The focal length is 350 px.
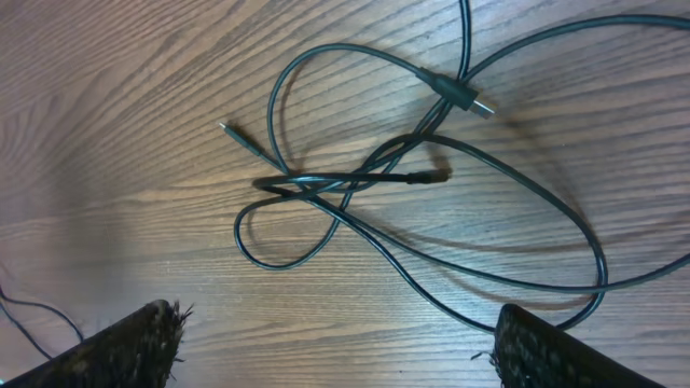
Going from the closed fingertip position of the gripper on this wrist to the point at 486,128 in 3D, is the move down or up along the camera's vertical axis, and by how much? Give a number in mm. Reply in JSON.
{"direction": "up", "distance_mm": 75}

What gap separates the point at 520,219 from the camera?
23.3 cm

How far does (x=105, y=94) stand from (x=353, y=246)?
0.918ft

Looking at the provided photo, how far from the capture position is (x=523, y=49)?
199 mm

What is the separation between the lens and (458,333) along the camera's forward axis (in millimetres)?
283

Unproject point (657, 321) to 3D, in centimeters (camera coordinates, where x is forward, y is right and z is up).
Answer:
(22.4, 20.4, -8.4)

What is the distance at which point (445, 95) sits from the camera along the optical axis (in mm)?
213

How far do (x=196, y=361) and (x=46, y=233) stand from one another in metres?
0.270

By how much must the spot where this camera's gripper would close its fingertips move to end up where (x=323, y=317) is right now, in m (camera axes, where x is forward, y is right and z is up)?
(0.238, -0.017, -0.084)

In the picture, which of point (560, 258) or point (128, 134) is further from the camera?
point (128, 134)

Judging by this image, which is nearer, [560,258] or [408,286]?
[560,258]

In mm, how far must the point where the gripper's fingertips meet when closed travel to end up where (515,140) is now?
177

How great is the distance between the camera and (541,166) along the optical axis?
0.217 m

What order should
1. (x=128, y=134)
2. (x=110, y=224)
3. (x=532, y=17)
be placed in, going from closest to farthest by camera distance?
1. (x=532, y=17)
2. (x=128, y=134)
3. (x=110, y=224)

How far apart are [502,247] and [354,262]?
0.384 feet

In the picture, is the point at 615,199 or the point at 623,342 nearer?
the point at 615,199

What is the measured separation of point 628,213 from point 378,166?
156 mm

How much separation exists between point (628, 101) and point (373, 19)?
153mm

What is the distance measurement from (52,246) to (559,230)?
1.958ft

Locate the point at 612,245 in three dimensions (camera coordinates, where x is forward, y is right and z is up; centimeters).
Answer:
(21.7, 17.0, -3.3)

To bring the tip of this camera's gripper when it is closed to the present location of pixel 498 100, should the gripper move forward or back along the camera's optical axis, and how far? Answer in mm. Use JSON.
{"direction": "forward", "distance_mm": 118}

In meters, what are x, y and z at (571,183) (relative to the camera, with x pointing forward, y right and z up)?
(0.214, 0.142, 0.005)

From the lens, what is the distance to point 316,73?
0.250 metres

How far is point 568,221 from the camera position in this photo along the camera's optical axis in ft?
0.731

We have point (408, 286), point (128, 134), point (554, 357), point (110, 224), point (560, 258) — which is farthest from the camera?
point (110, 224)

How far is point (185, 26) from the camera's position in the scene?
0.275 meters

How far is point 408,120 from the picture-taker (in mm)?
238
